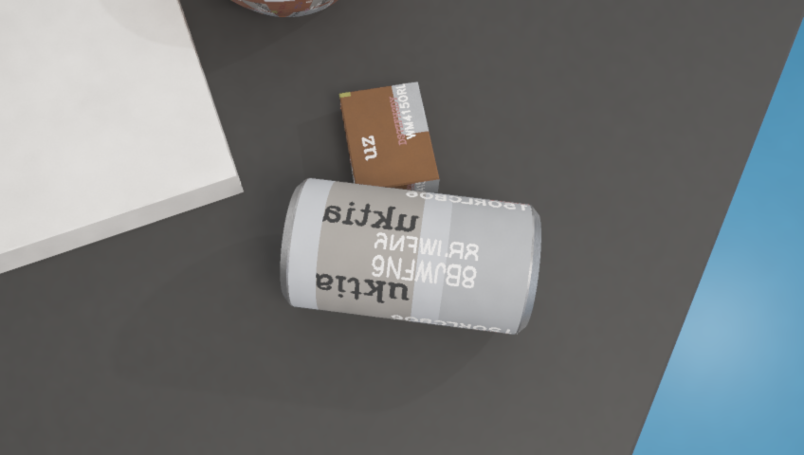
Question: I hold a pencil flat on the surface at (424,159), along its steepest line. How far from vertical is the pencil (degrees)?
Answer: 90°.

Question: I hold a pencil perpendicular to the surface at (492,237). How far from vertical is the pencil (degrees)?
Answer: 4°.

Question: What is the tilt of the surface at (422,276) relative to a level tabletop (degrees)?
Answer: 35°.

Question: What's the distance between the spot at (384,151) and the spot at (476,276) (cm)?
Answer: 11 centimeters.

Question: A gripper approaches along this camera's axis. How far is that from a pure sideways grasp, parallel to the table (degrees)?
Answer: 68°.

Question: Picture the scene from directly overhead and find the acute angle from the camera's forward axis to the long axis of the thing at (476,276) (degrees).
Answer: 84°.

